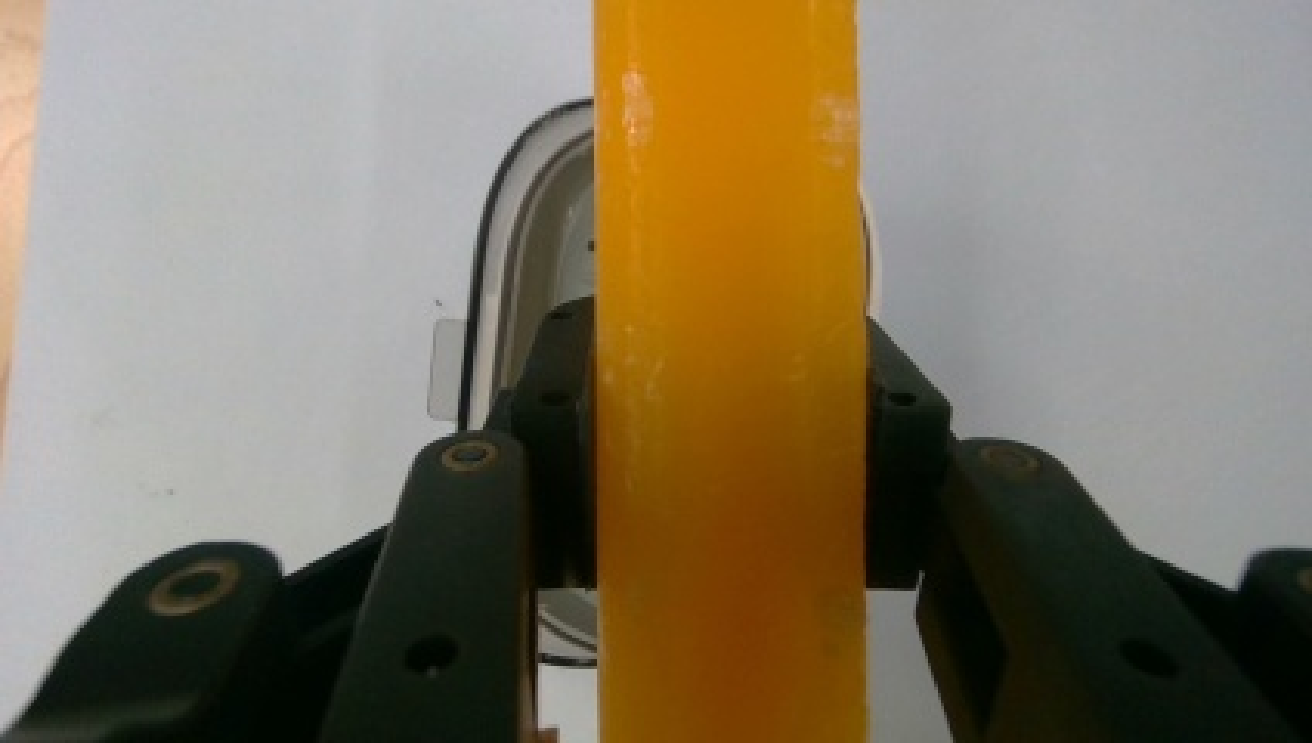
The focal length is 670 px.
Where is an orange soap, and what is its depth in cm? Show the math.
Location: (731, 255)
Endpoints: (597, 372), (863, 370)
Apparent size = √((863 − 597)² + (372 − 370)²) = 266 px
Actual size ≈ 3.1 cm
Distance from the camera = focal length × actual size ÷ apparent size = 670 × 3.1 ÷ 266 = 7.8 cm
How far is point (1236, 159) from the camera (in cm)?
18.2
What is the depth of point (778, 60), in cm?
7.7
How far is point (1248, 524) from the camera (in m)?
0.181
